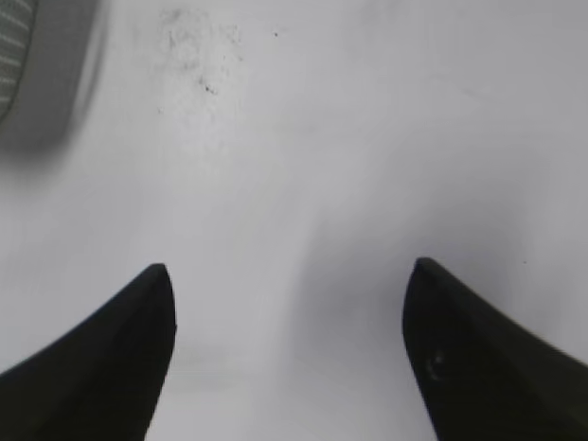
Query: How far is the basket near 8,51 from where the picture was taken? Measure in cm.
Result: ~23.0 centimetres.
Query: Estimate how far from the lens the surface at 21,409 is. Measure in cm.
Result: ~6.4 centimetres.
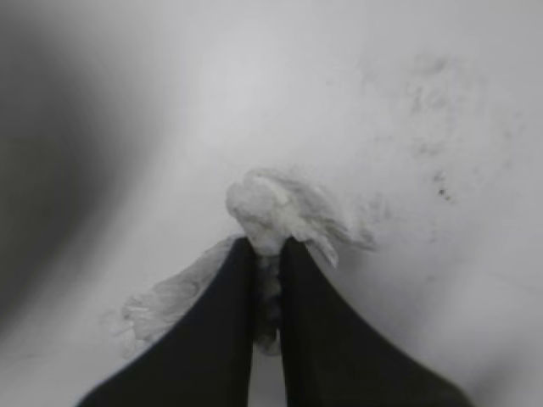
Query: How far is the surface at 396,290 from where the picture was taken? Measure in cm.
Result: ~15.3 centimetres.
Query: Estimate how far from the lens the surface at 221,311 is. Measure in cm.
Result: ~8.2 centimetres.
